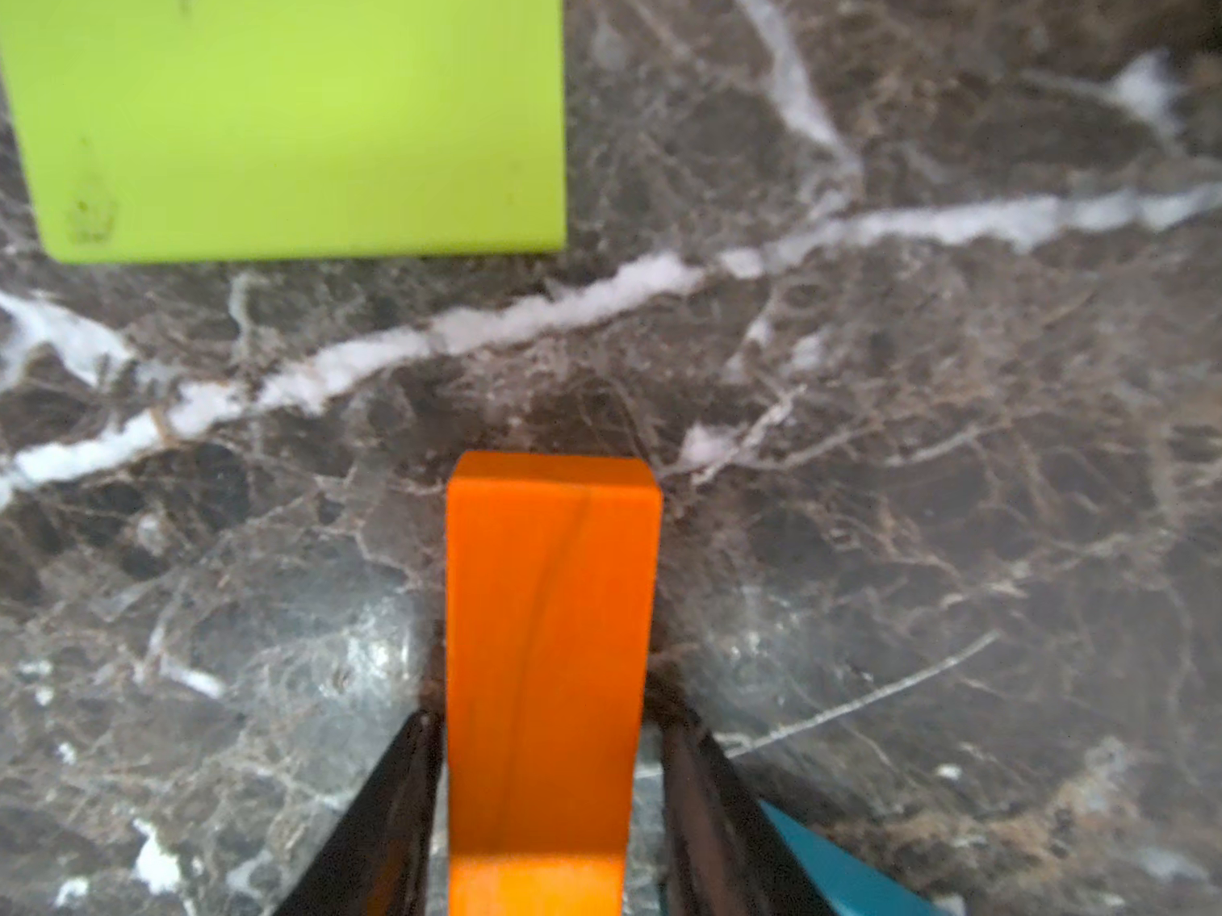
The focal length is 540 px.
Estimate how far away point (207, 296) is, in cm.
7.8
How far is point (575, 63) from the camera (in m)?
0.070
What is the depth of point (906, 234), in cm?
7.6
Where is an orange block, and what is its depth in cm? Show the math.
Pixel: (551, 520)
Edges: (446, 684), (643, 684)
Span in the image = 643 - 446 = 197 px
Physical span ≈ 2.7 cm
Distance = focal length * physical span / span in the image = 540 * 2.7 / 197 = 7.4 cm
